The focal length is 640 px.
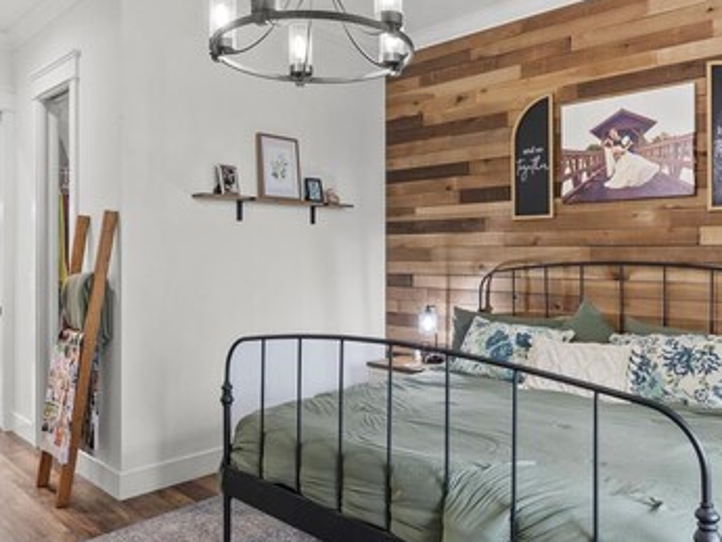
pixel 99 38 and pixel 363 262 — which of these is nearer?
pixel 99 38

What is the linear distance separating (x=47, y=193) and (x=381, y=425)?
10.1 feet

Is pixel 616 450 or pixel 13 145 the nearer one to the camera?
pixel 616 450

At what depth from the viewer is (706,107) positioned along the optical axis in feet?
10.6

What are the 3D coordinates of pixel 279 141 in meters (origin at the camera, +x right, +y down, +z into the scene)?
(-0.53, -0.86, 4.20)

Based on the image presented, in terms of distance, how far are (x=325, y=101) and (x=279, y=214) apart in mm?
942

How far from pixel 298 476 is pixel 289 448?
11 centimetres

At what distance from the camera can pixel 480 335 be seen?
358cm

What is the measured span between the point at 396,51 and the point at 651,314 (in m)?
2.14

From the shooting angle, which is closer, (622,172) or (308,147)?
(622,172)

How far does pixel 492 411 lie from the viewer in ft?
8.84

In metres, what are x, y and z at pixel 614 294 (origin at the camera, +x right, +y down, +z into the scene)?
(1.44, 0.13, 3.62)

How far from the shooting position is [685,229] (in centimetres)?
334

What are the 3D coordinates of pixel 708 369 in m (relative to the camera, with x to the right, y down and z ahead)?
(1.52, 0.43, 2.79)

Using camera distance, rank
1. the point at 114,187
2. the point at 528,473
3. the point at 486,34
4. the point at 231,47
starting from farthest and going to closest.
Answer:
1. the point at 486,34
2. the point at 114,187
3. the point at 231,47
4. the point at 528,473

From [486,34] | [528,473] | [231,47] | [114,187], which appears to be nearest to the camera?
[528,473]

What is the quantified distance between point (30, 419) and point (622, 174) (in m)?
4.17

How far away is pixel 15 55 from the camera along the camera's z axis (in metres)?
4.68

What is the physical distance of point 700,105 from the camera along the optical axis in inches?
128

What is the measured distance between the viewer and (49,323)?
436 cm

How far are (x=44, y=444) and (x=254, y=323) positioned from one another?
1316 millimetres

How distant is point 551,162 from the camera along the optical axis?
3865 mm

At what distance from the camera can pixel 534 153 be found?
12.9 ft
